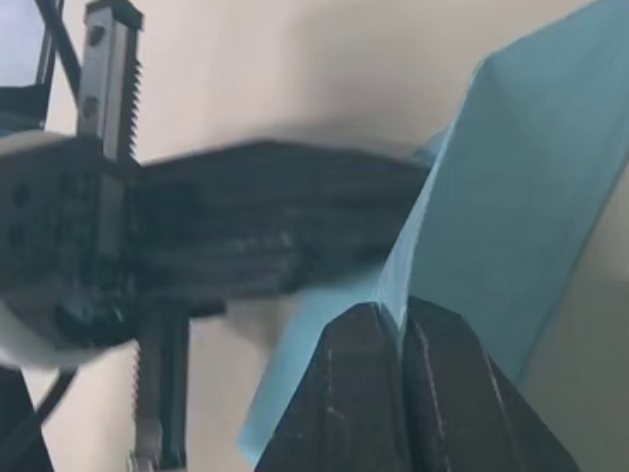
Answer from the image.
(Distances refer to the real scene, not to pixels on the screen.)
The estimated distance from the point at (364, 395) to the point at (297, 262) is 3 in.
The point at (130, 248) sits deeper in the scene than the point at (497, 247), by 2 in.
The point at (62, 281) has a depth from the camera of 6 in.
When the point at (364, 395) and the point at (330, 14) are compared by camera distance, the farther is the point at (330, 14).
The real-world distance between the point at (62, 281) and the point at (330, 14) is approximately 5 in.
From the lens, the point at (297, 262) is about 6 in away.
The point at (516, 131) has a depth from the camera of 4 in.
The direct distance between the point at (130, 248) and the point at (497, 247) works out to 3 in.
